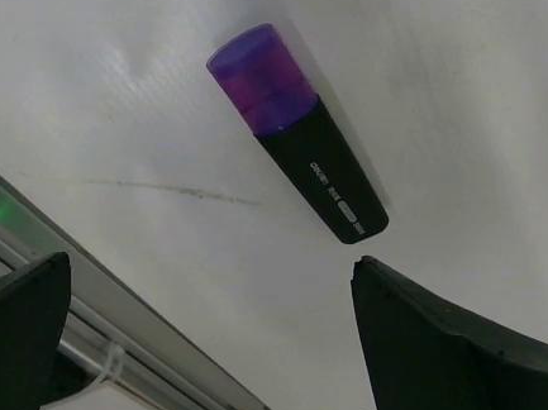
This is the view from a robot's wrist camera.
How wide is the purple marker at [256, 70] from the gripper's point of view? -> 1.0 inches
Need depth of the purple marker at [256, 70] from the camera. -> 6.5 inches
